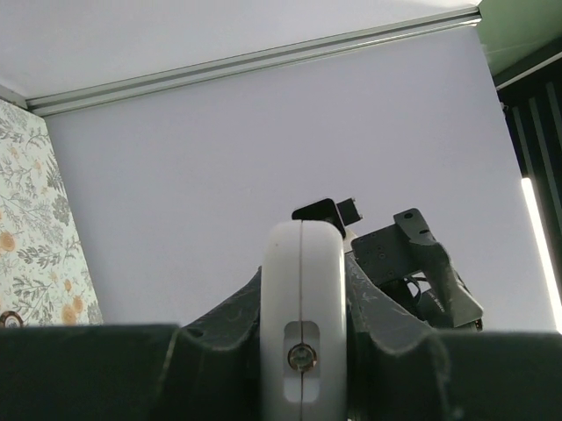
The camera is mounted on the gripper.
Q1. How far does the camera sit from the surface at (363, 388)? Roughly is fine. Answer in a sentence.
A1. The distance between the lens and the surface at (363, 388) is 3 in.

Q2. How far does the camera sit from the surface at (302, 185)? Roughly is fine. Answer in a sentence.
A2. The distance between the lens and the surface at (302, 185) is 31 in.

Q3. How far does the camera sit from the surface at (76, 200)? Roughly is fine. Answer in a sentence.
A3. The distance between the lens and the surface at (76, 200) is 31 in.

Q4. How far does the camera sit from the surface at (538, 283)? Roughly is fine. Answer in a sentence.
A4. The distance between the lens and the surface at (538, 283) is 31 in.

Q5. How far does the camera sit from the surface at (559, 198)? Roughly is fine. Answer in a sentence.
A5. The distance between the lens and the surface at (559, 198) is 81 in.

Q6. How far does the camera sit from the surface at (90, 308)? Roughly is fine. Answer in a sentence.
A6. The distance between the lens and the surface at (90, 308) is 28 in.

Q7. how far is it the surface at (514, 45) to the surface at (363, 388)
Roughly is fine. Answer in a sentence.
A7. As the crow flies, the surface at (514, 45) to the surface at (363, 388) is 89 in.

